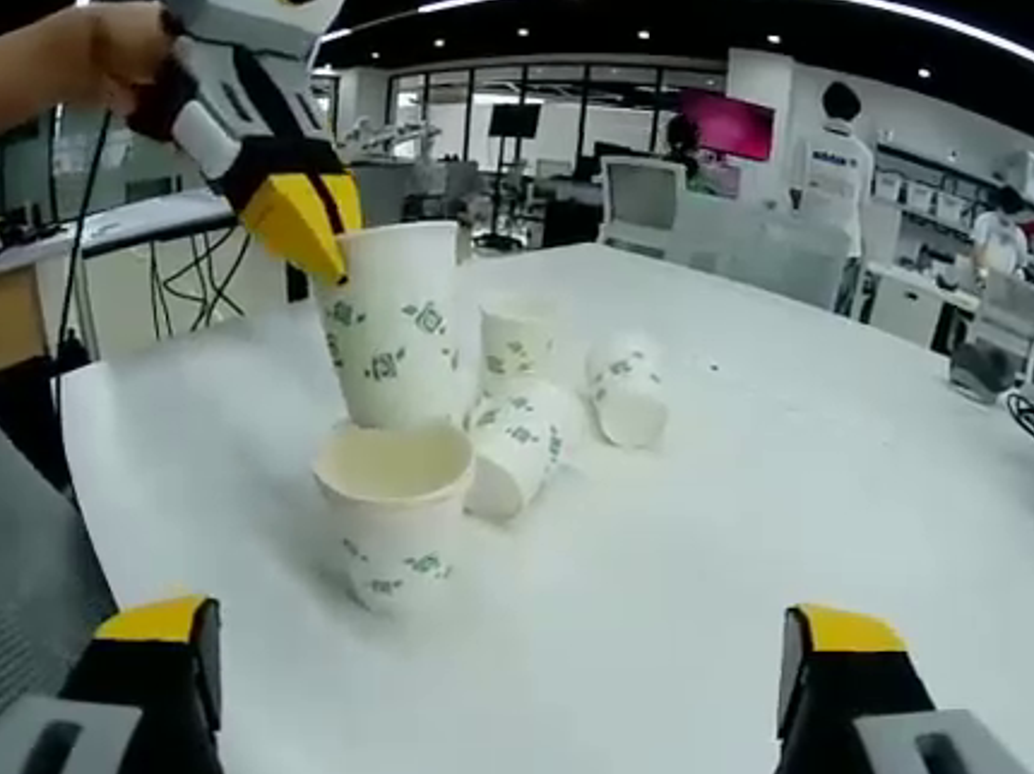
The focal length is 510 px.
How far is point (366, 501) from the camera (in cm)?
19.4
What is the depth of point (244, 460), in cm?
34.0
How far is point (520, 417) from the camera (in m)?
0.312
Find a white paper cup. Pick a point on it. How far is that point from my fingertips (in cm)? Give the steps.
Where the fingertips would meet: at (539, 572), depth ≈ 12.8 cm
White paper cup: at (525, 431), depth ≈ 30.6 cm
Forward = object depth − fingertip depth = 30.6 − 12.8 = 17.8 cm
Right of the fingertips ≈ 0.6 cm
Down from the fingertips ≈ -1.5 cm
Total distance = √(forward² + right² + down²) = √(17.8² + 0.6² + (-1.5)²) = 17.9 cm
